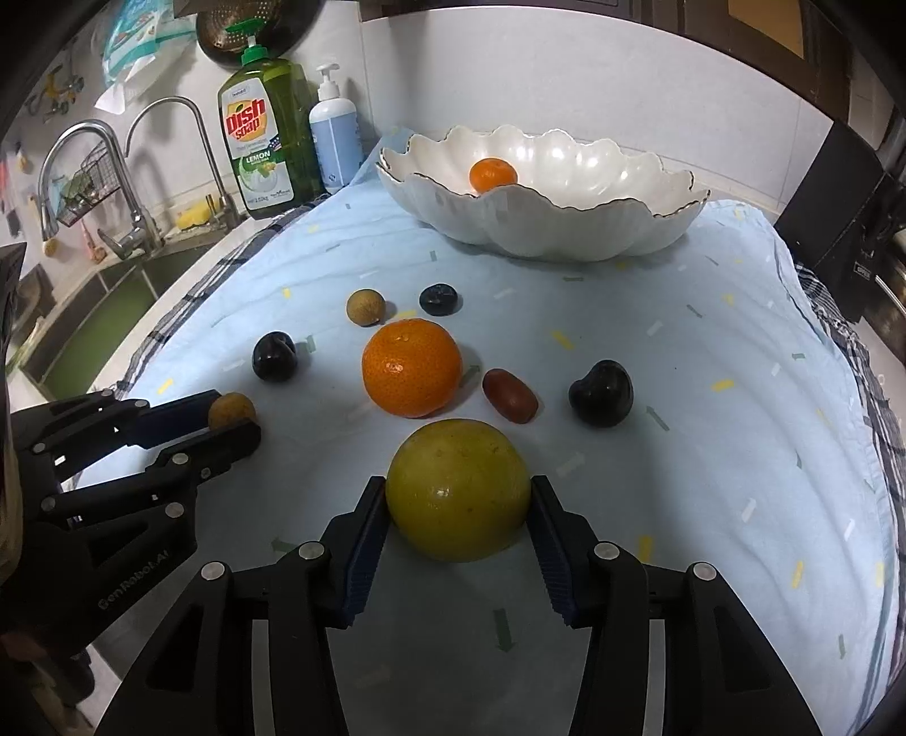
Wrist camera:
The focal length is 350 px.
closer to camera: the white scalloped bowl seen at <595, 227> or the dark plums seen at <602, 392>?
Answer:
the dark plums
How long is the reddish date-like fruit seen at <510, 395> at its longest point? Roughly is fine. Spell it out.
Answer:
three centimetres
Please identify which of the yellow-green citrus fruit seen at <457, 490> and the reddish date-like fruit seen at <510, 395> is nearest the camera.
Answer:
the yellow-green citrus fruit
